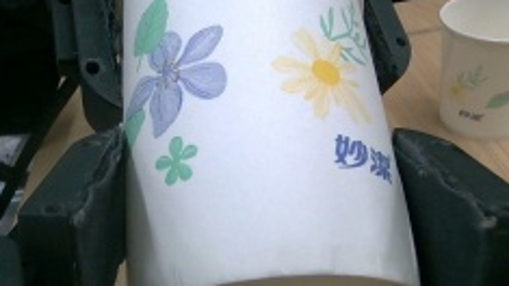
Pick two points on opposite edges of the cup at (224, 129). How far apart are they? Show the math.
Actual size ~ 4.7 cm
Opposite edges: (127, 133), (387, 124)
Size in pixels = sqrt((387 - 127)**2 + (133 - 124)**2) = 260 px
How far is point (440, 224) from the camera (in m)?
0.076
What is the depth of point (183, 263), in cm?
6.9
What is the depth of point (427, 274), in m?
0.081
